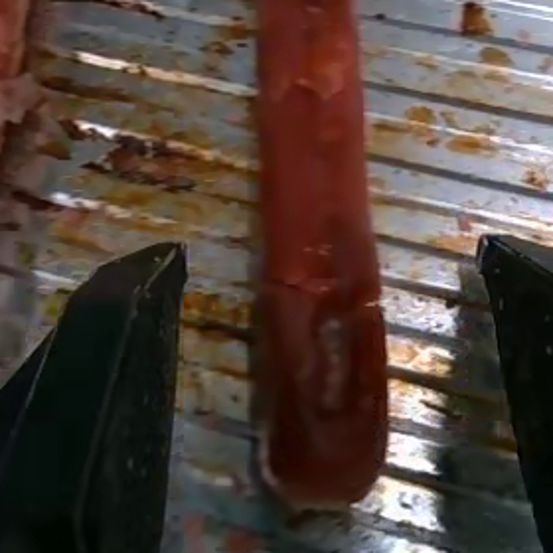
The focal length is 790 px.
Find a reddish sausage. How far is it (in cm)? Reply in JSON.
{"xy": [320, 326], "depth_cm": 9.4}
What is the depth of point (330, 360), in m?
0.093
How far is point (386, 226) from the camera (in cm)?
11.3
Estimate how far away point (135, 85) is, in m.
0.123
